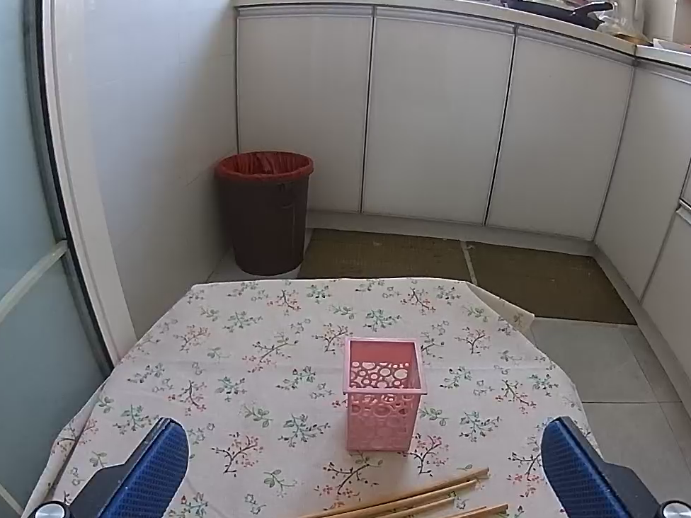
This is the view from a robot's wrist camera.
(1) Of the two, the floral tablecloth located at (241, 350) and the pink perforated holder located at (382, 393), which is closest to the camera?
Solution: The pink perforated holder
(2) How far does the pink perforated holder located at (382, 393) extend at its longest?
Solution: Roughly 12.2 centimeters
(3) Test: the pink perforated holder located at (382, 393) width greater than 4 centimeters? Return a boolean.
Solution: True
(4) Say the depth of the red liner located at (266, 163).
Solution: Roughly 122.7 centimeters
